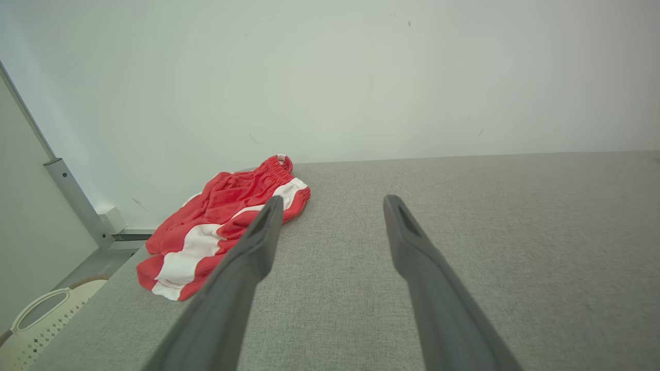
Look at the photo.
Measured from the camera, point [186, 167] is 723 millimetres away.
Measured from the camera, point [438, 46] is 526 millimetres away.
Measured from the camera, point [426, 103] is 582 millimetres away.
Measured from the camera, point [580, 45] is 494 millimetres away.
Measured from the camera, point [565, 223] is 270 millimetres away.
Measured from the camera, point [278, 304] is 231 millimetres away.
